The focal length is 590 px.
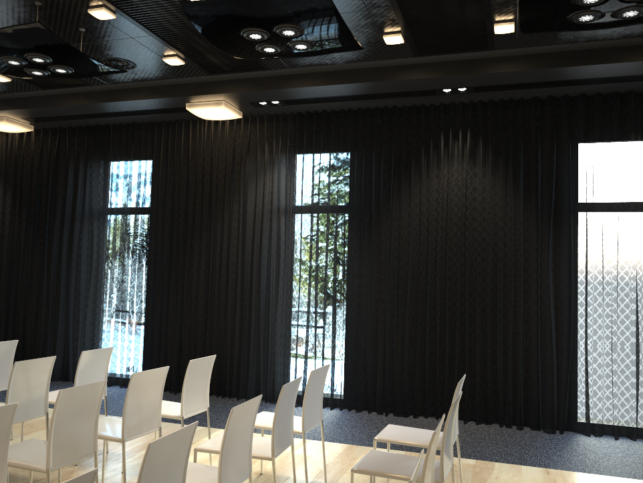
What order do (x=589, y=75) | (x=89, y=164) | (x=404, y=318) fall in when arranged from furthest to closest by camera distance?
(x=89, y=164), (x=404, y=318), (x=589, y=75)

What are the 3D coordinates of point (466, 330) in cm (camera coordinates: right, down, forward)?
(154, 95, 630)

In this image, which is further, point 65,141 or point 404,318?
point 65,141

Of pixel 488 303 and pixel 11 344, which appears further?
pixel 488 303

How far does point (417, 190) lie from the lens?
6.68 meters

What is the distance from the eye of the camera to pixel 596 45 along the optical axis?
5365 mm

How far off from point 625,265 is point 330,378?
11.0 feet

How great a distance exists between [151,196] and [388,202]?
3.09 m

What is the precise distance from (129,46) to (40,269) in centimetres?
395

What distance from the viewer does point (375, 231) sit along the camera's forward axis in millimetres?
6660

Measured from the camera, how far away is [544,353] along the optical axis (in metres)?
6.06

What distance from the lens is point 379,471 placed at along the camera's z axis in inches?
125

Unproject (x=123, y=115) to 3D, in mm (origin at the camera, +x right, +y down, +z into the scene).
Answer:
(-2555, -1629, 7649)

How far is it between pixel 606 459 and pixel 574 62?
11.7 ft

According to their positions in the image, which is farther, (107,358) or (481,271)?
(481,271)

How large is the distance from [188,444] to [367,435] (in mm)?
3511

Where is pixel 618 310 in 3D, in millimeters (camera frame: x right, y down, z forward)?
(2982, 694, 5968)

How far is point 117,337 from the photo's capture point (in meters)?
7.65

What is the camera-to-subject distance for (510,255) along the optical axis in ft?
20.4

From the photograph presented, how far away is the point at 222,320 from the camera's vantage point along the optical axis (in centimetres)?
722

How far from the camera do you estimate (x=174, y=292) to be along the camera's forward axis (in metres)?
7.40

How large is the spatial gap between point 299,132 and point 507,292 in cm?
300

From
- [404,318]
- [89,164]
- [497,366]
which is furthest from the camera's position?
[89,164]
